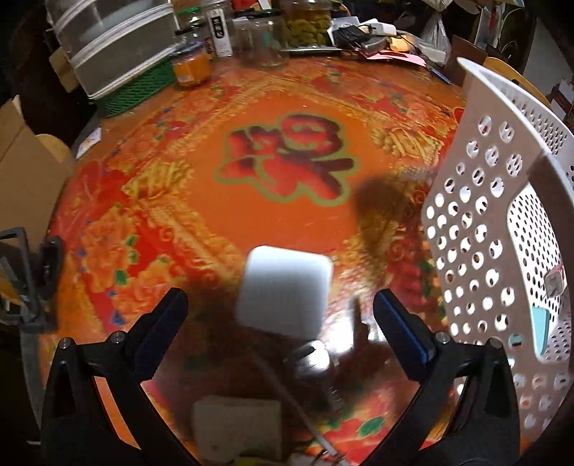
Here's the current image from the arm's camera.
Teleop here, how wide is the white charger cube at column 286, row 285 so I can set the jaws in inches? -> About 1.8 inches, judging by the image.
what's the real distance the white charger cube at column 286, row 285 to the bolt at column 443, row 337
In inches, please. -> approx 3.2 inches
How far is the white charger cube at column 286, row 285 from me, looking through this camera in inches? -> 4.4 inches, roughly.
Range to the bolt at column 443, row 337 in inches? -> I'd say 2.4 inches.
